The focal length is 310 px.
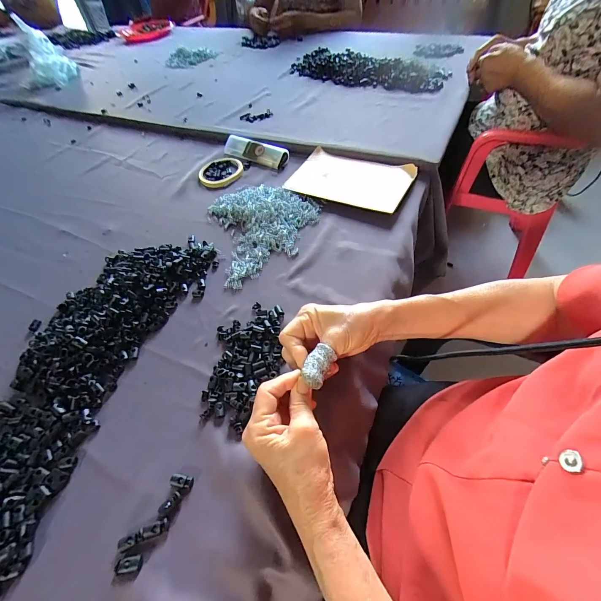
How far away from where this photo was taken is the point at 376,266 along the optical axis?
1.477 feet

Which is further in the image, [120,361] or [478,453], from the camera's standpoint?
[120,361]

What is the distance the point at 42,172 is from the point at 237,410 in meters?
0.789

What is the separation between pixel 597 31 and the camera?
0.580m

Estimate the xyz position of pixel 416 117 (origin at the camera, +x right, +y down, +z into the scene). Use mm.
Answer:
(273, -431, 719)

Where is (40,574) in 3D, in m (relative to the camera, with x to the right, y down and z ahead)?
(-0.215, 0.227, 0.253)

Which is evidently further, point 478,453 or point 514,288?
point 514,288

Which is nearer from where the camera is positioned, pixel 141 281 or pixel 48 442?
pixel 48 442

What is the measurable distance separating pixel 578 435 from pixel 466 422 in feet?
0.364

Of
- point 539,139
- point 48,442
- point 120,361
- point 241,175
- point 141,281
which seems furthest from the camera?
point 539,139

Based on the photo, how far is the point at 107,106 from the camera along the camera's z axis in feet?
3.058

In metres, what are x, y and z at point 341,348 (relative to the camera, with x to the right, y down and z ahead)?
(0.040, 0.047, 0.299)

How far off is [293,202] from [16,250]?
494 millimetres

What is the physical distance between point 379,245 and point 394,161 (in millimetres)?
226

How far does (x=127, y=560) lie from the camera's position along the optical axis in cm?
25.3

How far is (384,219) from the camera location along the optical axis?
1.657 feet

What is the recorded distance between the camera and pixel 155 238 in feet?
1.714

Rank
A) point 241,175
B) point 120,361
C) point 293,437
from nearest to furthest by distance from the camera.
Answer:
point 293,437 < point 120,361 < point 241,175

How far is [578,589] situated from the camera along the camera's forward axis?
0.143 meters

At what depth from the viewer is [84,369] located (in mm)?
356

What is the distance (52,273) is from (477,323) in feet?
2.046

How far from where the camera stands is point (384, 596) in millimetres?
211

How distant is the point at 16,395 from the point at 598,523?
20.58 inches
